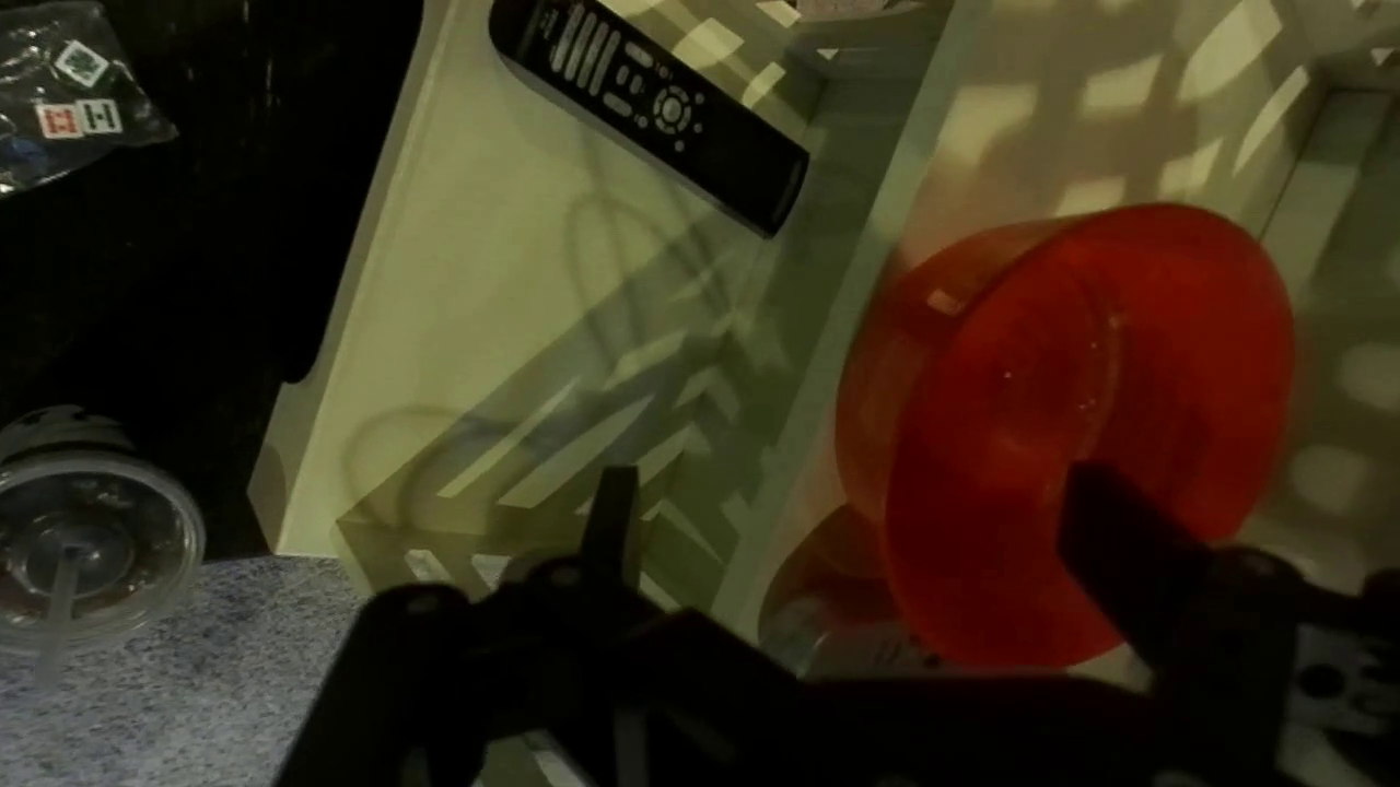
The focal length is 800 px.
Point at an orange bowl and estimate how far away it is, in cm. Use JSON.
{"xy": [1051, 404], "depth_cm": 24.2}
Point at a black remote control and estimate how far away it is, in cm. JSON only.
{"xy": [655, 114], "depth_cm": 46.5}
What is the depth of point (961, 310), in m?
0.17
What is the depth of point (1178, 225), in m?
0.18
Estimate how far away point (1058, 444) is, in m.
0.24
